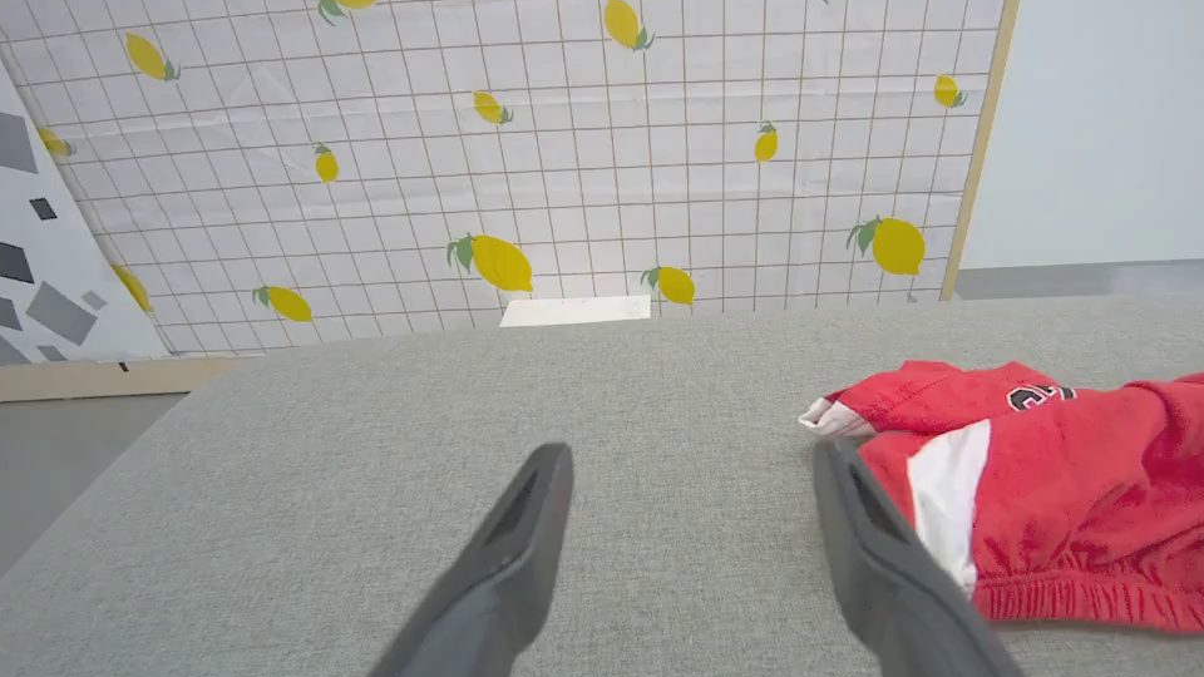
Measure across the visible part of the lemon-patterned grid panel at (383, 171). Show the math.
True size ≈ 126.2 cm
Endpoints: (59, 171), (971, 171)
Apparent size = 971 − 59 = 912 px
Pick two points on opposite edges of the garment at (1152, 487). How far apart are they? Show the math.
True size ≈ 9.1 cm
Endpoints: (1149, 380), (1158, 630)
Apparent size = √((1158 − 1149)² + (630 − 380)²) = 250 px
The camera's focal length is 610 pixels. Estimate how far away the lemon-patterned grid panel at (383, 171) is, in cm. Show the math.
Depth = focal length × true size / apparent size = 610 × 126.2 / 912 = 84.4 cm
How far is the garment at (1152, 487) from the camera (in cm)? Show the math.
Depth = focal length × true size / apparent size = 610 × 9.1 / 250 = 22.2 cm
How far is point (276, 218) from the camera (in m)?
0.856
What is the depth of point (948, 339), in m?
0.381
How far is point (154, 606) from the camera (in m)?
0.246
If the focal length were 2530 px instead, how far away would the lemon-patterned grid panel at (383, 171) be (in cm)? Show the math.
Depth = focal length × true size / apparent size = 2530 × 126.2 / 912 = 350.1 cm
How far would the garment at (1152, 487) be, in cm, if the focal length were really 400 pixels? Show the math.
Depth = focal length × true size / apparent size = 400 × 9.1 / 250 = 14.6 cm
